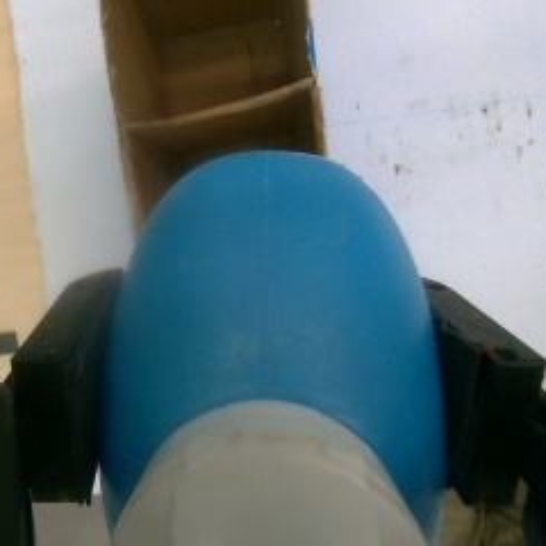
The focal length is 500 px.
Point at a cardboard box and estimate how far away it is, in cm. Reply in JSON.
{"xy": [210, 60], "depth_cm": 39.0}
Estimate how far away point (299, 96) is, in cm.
24.0
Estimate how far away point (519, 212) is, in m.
0.38
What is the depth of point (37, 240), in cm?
44.4
